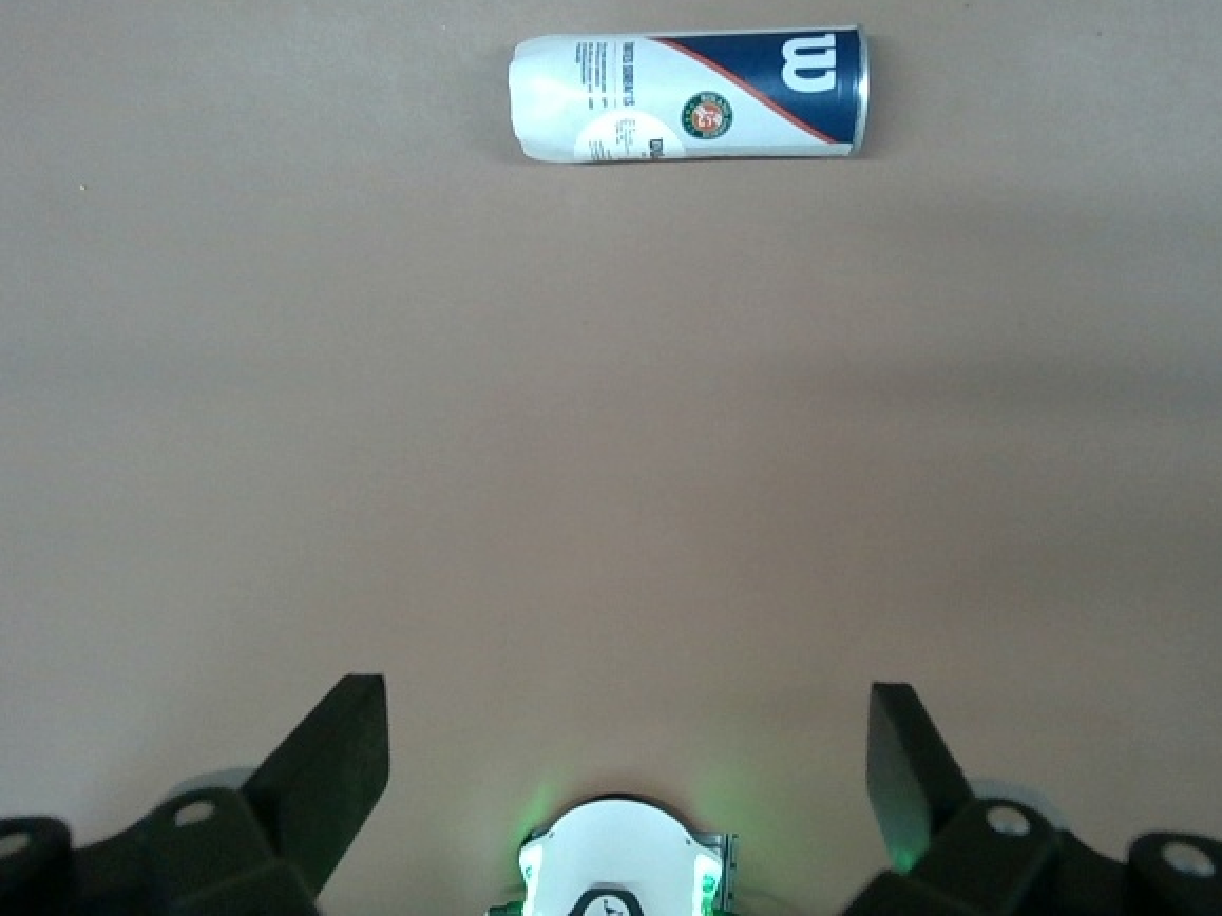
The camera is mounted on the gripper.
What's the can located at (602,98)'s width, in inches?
2.8 inches or so.

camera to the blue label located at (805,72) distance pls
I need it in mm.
That's 469 millimetres.

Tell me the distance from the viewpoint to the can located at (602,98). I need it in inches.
Approximately 18.8 inches.

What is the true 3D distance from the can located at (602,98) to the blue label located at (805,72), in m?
About 0.118 metres, straight-line.

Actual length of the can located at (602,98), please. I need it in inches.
Around 8.2 inches, longest side.

